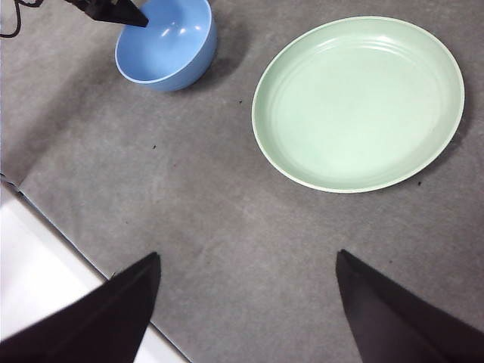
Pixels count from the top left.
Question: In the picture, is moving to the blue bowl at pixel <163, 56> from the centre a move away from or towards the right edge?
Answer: away from

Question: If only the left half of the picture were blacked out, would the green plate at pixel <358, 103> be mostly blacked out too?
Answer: no

